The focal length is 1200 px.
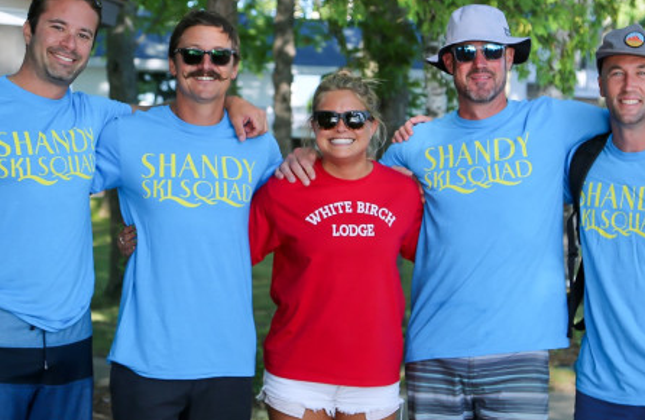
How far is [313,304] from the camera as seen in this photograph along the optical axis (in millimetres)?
4030

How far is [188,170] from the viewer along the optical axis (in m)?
4.10

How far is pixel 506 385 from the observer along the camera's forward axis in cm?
411

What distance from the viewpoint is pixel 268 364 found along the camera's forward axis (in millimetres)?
4159

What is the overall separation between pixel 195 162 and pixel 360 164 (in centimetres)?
57

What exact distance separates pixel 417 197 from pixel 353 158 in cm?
29

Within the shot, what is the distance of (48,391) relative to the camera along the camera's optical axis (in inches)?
158

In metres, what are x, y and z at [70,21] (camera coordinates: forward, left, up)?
(4.03, 0.84, 0.63)

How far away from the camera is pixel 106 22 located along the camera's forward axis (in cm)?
902

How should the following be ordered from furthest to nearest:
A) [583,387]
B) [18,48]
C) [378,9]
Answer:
1. [378,9]
2. [18,48]
3. [583,387]

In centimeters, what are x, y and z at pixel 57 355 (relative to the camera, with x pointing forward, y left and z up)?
(400, 89, -49)

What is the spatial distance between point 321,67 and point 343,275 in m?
38.1

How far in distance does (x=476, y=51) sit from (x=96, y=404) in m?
5.28

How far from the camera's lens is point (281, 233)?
4.13 m

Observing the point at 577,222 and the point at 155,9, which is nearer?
the point at 577,222

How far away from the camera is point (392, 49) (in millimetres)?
12915

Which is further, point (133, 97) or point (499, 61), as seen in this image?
point (133, 97)

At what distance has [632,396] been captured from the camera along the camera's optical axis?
3.87 meters

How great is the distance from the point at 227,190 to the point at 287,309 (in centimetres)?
46

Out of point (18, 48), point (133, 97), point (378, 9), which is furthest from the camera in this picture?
point (133, 97)

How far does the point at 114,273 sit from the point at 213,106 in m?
8.68

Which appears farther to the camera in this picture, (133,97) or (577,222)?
(133,97)

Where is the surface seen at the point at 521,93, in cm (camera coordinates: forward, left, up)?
(4359, -720, 421)
